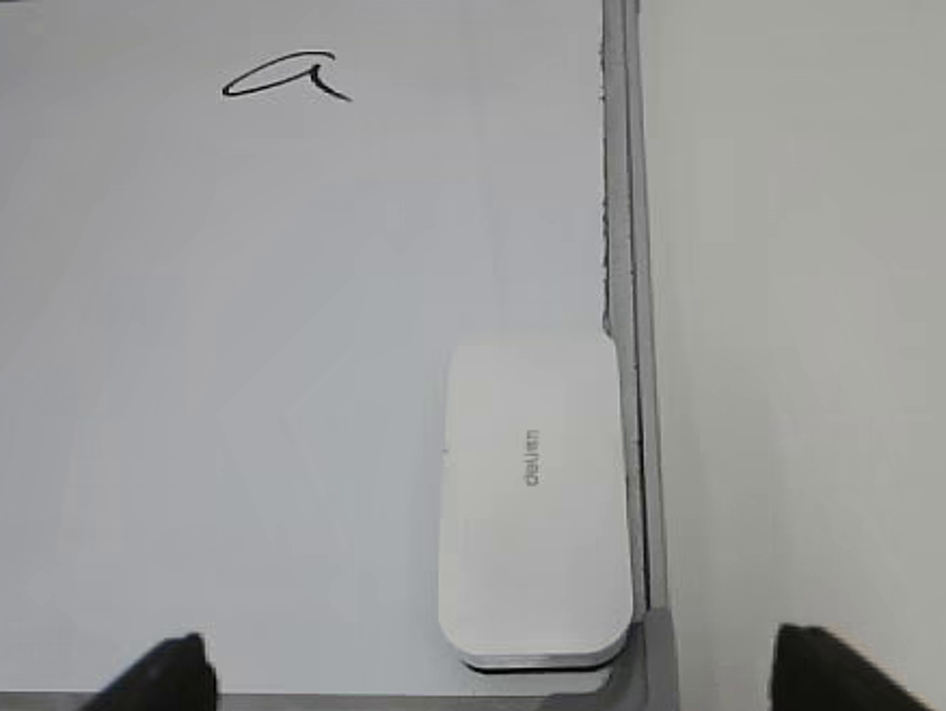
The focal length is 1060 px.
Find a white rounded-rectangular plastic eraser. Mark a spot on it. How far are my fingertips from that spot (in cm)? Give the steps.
Where the fingertips would meet: pixel (487, 701), depth ≈ 12.1 cm
White rounded-rectangular plastic eraser: pixel (532, 502), depth ≈ 35.6 cm
Forward = object depth - fingertip depth = 35.6 - 12.1 = 23.5 cm
Right of the fingertips ≈ 1.3 cm
Down from the fingertips ≈ -1.8 cm
Straight-line distance = sqrt(forward^2 + right^2 + down^2) = sqrt(23.5^2 + 1.3^2 + (-1.8)^2) = 23.6 cm
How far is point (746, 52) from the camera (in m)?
0.525
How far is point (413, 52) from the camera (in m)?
0.538
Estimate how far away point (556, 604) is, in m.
0.333
